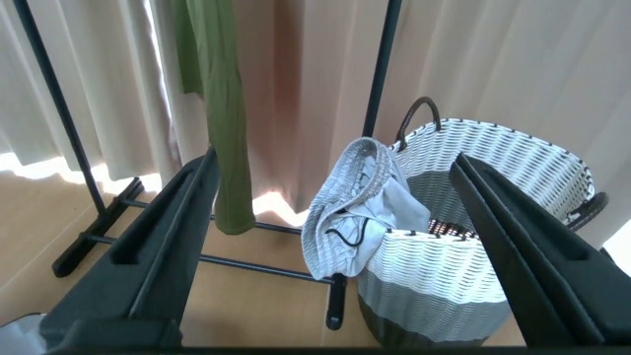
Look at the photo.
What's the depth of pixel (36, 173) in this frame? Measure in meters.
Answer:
Approximately 1.048 meters
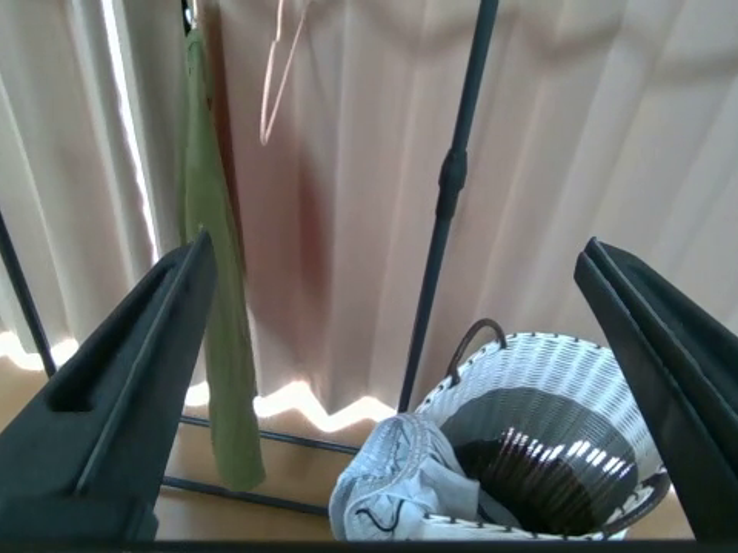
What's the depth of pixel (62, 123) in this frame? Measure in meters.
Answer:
Approximately 0.808 meters
